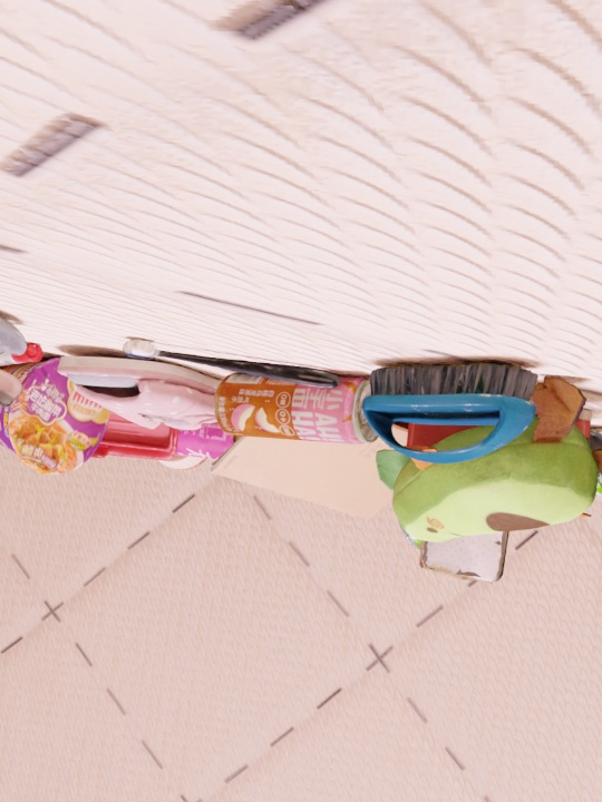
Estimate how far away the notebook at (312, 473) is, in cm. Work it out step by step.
Edges: (214, 474), (380, 478)
Physical size across the view ≈ 17.6 cm
Size in the image = √((380 − 214)² + (478 − 474)²) = 166 px
Focal length ≈ 1020 px
Depth = focal length × physical size / size in the image = 1020 × 17.6 / 166 = 108.1 cm
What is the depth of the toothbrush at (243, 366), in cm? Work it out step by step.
Edges: (123, 345), (339, 381)
Physical size across the view ≈ 17.6 cm
Size in the image = √((339 − 123)² + (381 − 345)²) = 219 px
Depth = focal length × physical size / size in the image = 1020 × 17.6 / 219 = 82.0 cm
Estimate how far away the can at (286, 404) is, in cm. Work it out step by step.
Edges: (216, 407), (362, 410)
Physical size across the view ≈ 12.7 cm
Size in the image = √((362 − 216)² + (410 − 407)²) = 146 px
Depth = focal length × physical size / size in the image = 1020 × 12.7 / 146 = 88.7 cm
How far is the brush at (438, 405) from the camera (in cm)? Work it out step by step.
Edges: (363, 414), (536, 408)
Physical size across the view ≈ 12.6 cm
Size in the image = √((536 − 363)² + (414 − 408)²) = 173 px
Depth = focal length × physical size / size in the image = 1020 × 12.6 / 173 = 74.3 cm
